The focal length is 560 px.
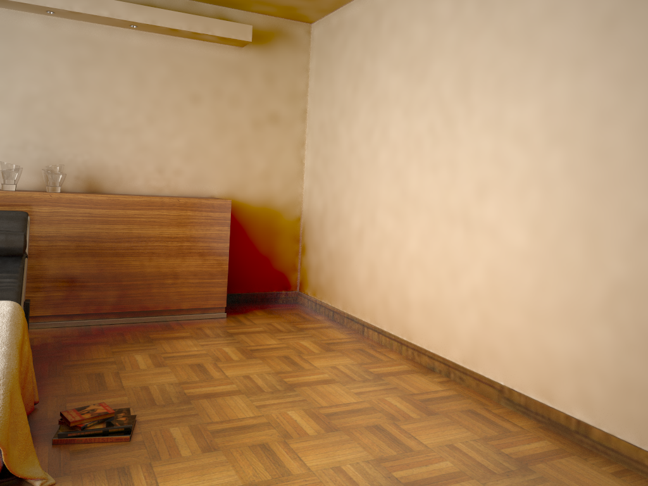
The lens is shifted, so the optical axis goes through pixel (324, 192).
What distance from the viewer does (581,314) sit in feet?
7.76

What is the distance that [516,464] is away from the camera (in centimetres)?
213

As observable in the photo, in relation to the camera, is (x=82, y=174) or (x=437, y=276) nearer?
(x=437, y=276)

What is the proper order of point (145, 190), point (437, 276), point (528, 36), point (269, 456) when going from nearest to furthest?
1. point (269, 456)
2. point (528, 36)
3. point (437, 276)
4. point (145, 190)

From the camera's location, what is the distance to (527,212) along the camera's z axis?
2.66 m

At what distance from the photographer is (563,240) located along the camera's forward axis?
247 centimetres

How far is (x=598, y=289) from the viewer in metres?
2.30

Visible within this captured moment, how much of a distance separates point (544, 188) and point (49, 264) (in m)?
3.09

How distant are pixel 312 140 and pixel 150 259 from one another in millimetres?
1703

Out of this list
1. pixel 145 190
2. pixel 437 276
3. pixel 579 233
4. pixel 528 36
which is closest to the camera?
pixel 579 233

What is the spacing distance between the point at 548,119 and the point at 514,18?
0.58 metres

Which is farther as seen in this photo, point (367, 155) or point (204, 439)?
point (367, 155)

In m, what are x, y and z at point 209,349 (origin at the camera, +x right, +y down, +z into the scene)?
(-0.70, 0.96, 3.41)

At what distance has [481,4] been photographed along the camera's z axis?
3004mm

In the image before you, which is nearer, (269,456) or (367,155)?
(269,456)

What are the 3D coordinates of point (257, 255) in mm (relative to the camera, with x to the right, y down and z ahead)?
(-568, 544, 4803)

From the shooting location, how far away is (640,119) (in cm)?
217

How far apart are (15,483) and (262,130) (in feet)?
11.0

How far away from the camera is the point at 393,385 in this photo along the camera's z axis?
2.94 metres

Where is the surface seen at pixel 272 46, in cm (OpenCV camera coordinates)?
(-44, -126, 481)

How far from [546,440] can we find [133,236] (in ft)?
9.38

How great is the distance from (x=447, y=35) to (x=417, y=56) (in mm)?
287

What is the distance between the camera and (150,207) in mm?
3971
